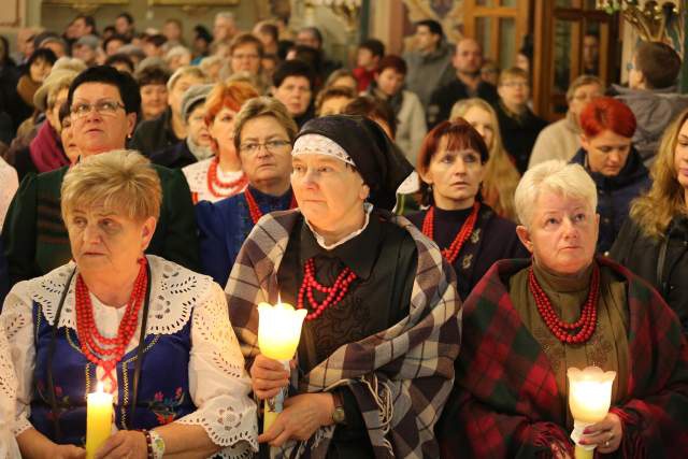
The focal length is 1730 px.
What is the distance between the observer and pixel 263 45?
1578 cm

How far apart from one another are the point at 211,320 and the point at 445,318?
0.76m

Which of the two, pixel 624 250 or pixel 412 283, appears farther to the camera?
pixel 624 250

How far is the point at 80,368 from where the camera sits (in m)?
5.19

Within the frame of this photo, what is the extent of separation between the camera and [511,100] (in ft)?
43.0

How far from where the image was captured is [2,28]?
23.1 metres

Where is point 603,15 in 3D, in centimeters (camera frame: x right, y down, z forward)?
(231, -190, 1536)

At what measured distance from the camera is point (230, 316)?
5627mm

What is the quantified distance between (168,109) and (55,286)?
5678mm

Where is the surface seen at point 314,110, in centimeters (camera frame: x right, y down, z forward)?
(-20, -79, 1147)

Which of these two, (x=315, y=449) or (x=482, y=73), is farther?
(x=482, y=73)

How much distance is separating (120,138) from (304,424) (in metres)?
1.95

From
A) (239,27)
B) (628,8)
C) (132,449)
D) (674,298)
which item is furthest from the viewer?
(239,27)

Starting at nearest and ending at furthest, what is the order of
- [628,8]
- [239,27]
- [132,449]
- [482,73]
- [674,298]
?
[132,449], [674,298], [628,8], [482,73], [239,27]

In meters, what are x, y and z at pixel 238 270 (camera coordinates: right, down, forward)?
(-0.35, 0.13, 5.70)

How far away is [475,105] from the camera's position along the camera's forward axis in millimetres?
9714

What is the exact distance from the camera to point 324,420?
5.37 metres

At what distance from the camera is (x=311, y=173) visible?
5.57 metres

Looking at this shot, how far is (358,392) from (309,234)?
0.62 m

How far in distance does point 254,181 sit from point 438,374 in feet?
6.05

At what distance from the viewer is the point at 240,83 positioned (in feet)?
28.3

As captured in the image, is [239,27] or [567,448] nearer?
[567,448]

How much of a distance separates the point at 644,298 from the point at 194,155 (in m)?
3.98
